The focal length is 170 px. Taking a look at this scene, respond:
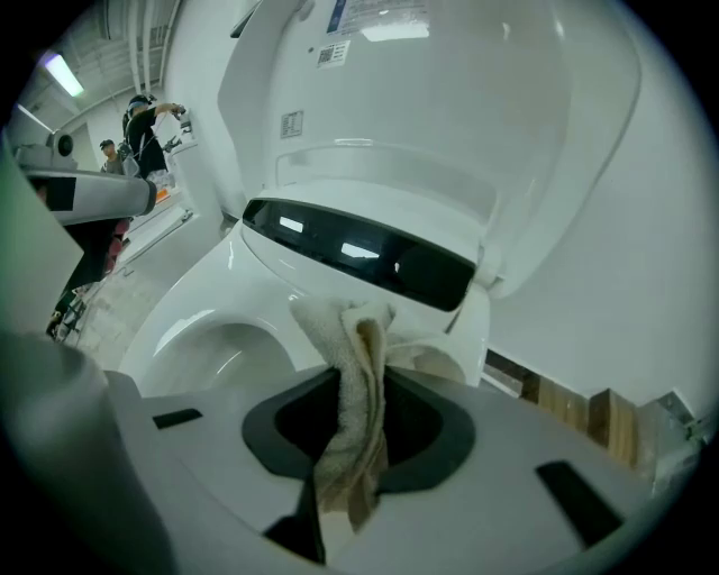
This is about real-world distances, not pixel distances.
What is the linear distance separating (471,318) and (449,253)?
0.054 meters

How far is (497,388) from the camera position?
463 mm

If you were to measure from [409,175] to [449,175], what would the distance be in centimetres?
4.3

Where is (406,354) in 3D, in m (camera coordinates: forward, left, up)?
(0.103, -0.029, -0.045)

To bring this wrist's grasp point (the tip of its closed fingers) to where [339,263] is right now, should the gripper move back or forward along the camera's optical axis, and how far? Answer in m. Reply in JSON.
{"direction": "forward", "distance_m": 0.036}

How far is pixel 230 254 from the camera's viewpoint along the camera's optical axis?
214 mm

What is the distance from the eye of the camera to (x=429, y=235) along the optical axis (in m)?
0.131

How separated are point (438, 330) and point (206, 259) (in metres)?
0.327

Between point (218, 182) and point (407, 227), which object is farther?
point (218, 182)

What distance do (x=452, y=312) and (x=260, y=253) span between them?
0.219m

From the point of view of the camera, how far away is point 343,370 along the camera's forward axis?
0.309 feet

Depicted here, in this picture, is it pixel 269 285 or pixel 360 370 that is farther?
pixel 269 285

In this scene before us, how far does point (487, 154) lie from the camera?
0.105 metres

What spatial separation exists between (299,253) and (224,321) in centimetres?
14.6

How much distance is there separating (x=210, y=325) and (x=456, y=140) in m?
0.345

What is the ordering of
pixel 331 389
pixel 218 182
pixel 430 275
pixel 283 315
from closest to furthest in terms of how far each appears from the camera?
pixel 331 389 → pixel 430 275 → pixel 283 315 → pixel 218 182

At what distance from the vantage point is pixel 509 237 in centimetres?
11.6

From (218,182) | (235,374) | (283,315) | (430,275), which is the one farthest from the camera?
(218,182)

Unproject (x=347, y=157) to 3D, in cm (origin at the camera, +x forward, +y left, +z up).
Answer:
(17.8, 1.7, 15.4)

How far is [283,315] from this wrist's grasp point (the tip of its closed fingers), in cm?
9.9

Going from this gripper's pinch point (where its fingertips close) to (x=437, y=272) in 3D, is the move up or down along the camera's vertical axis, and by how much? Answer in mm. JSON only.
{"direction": "up", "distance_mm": 62}

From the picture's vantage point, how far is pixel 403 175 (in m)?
0.161

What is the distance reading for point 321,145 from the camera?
179 millimetres

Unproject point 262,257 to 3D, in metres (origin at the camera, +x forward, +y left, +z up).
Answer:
(0.193, 0.124, 0.033)

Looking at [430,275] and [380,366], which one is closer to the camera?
[380,366]

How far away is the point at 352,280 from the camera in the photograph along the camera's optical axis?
0.457ft

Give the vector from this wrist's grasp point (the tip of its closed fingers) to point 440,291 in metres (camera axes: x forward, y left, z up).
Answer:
(0.011, -0.065, 0.048)
